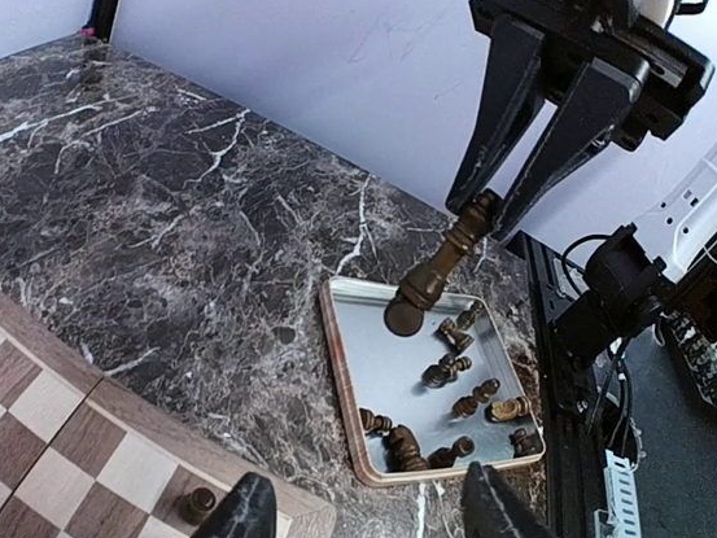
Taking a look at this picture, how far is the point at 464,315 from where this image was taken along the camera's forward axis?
40.6cm

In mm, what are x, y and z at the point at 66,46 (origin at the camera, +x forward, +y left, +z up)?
(450, 388, 292)

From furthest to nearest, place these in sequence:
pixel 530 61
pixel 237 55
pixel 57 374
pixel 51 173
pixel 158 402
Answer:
pixel 237 55 → pixel 51 173 → pixel 158 402 → pixel 57 374 → pixel 530 61

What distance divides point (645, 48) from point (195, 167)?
377 mm

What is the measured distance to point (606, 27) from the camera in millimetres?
126

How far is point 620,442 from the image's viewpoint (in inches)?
15.30

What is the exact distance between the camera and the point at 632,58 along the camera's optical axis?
12.3 cm

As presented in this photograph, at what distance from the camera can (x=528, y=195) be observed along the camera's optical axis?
0.501 feet

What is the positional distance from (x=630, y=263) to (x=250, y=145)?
1.339ft

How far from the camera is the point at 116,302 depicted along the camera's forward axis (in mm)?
264

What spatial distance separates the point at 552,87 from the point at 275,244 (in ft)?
0.878

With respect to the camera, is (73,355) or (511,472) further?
(511,472)

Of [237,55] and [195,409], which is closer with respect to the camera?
[195,409]

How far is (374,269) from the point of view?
412 mm

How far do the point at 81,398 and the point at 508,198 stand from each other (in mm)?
218

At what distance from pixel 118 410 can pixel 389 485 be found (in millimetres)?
167

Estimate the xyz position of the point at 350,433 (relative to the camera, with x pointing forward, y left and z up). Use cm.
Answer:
(27.3, 0.5, -10.6)

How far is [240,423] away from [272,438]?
22mm

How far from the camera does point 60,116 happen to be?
35.8 centimetres

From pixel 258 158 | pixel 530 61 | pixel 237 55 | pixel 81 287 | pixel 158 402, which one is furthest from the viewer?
pixel 237 55

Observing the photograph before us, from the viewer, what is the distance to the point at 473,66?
1.668 ft

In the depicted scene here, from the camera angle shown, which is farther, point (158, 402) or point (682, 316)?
point (682, 316)

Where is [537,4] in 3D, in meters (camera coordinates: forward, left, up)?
(0.132, -0.065, 0.095)
